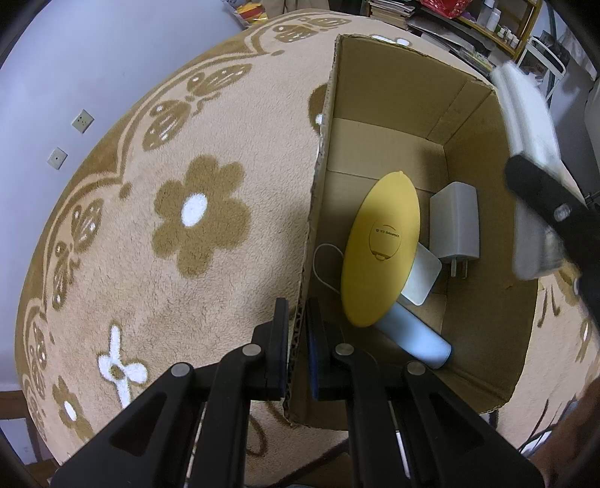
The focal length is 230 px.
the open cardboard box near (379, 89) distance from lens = 0.160 metres
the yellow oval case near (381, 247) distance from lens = 0.154 metres
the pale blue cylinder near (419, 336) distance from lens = 0.149 metres
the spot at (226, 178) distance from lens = 0.212 metres
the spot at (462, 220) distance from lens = 0.144 metres
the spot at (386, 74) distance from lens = 0.141 metres
